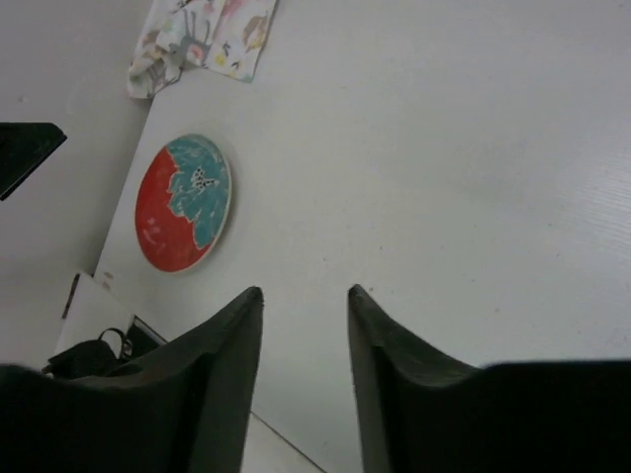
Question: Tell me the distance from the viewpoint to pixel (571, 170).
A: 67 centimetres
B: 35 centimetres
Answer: B

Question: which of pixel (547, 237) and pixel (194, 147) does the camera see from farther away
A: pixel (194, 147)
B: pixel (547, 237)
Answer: A

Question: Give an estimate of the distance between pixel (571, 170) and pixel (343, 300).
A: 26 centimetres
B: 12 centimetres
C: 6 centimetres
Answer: A

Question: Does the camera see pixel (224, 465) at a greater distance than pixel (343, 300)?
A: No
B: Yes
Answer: A

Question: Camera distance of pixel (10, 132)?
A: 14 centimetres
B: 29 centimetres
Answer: B

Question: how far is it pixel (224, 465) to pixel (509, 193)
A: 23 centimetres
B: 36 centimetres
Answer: B

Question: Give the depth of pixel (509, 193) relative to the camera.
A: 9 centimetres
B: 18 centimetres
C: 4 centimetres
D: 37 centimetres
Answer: D

